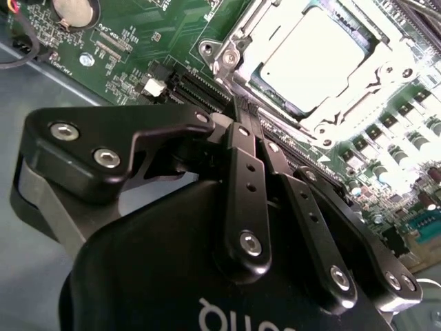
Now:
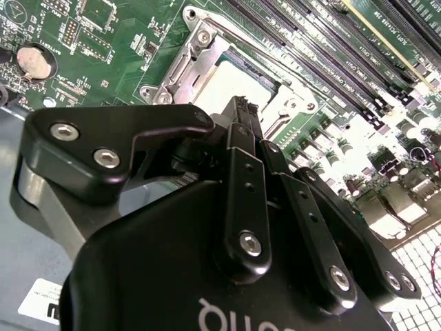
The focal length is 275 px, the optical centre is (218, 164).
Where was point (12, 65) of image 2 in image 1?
[45, 9]
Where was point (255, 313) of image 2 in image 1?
on the gripper
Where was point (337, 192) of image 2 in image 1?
[414, 181]
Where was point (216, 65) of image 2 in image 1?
[303, 13]
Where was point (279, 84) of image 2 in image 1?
[376, 41]
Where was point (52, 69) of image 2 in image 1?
[94, 14]
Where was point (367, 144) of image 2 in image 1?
out of view
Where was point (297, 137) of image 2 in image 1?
[381, 112]
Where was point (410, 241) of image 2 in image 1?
out of view
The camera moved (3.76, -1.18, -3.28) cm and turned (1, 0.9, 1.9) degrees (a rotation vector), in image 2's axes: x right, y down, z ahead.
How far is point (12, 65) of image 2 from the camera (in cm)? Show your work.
Match in image 1: (45, 9)
Lens distortion: small
Corrected for the turn = (45, 9) rotated by (-1, -0.9, -1.9) degrees = (36, 20)
Disparity in y = 20 - 65 = -45 px
Pixels from centre = 20 - 164 = -144 px
Depth = (focal length * move down - pixels from centre * move ahead) / disparity = (275 * (-1.18) - (-144) * (-3.28)) / (-45) = (-324.5 - 472.32) / (-45) = -796.82 / (-45) = 17.7 cm
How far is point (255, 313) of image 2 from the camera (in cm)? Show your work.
Match in image 1: it moves with the camera, so can't triangulate
Estimated depth ~ 6.2 cm
